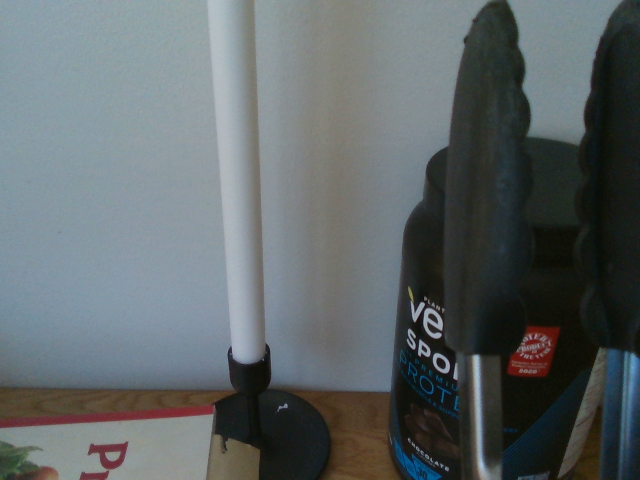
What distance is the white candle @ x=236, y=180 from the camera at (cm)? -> The white candle @ x=236, y=180 sits about 31.3 cm away.
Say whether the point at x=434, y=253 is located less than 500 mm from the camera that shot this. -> Yes.
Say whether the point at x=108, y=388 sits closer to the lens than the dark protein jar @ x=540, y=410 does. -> No.
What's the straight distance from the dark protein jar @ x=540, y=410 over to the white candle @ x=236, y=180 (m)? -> Looks like 0.203 m.
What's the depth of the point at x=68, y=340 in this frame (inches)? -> 18.4 in from the camera.
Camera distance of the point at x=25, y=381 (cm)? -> It's 49.0 cm away.
